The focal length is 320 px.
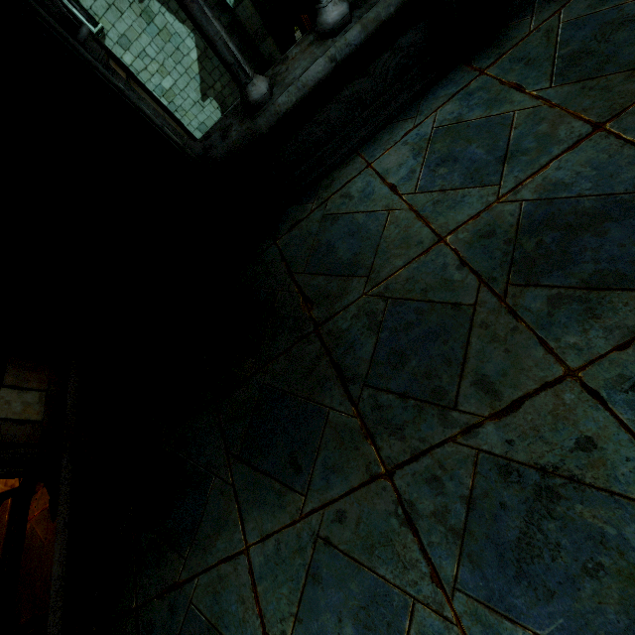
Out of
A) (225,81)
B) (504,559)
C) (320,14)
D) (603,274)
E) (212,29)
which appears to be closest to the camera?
(504,559)

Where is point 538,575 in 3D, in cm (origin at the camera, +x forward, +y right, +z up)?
(172, 120, -140)

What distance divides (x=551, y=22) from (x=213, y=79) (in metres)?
12.4

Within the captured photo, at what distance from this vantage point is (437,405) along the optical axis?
7.48 ft

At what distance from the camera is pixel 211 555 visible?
2.74 meters

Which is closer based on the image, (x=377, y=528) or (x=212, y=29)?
(x=377, y=528)

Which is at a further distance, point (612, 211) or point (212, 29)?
point (212, 29)

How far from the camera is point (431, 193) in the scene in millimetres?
2965

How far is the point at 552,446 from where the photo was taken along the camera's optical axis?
1.89 m

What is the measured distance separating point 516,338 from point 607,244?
0.85 meters

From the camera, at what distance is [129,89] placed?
279 cm

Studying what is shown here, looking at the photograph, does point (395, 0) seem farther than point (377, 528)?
Yes

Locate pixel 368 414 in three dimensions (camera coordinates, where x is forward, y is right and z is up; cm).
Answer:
(250, 40, -76)

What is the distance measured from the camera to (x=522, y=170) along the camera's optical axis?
8.55 ft

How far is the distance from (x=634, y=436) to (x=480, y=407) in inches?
29.6

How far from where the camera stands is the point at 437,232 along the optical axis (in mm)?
2787

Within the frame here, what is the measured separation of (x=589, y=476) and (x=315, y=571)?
6.14 feet

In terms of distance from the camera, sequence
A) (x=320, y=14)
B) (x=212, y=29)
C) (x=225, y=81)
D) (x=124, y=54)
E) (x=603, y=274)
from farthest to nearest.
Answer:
1. (x=225, y=81)
2. (x=124, y=54)
3. (x=320, y=14)
4. (x=212, y=29)
5. (x=603, y=274)

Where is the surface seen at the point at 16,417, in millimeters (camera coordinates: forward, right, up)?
(3691, -3501, -1159)

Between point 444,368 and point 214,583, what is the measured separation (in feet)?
8.43

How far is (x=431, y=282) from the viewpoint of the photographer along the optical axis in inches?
104

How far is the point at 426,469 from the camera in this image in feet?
7.11

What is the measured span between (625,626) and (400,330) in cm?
193
